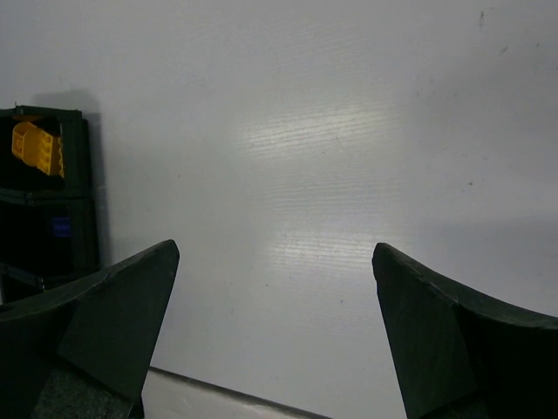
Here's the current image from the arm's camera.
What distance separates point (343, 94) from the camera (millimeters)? 311 millimeters
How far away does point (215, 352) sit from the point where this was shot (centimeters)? 44.4 centimeters
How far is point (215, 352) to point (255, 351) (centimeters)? 6.7 centimeters
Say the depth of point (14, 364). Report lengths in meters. 0.063 meters
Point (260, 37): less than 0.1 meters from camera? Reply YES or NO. NO
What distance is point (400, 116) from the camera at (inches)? 11.4 inches
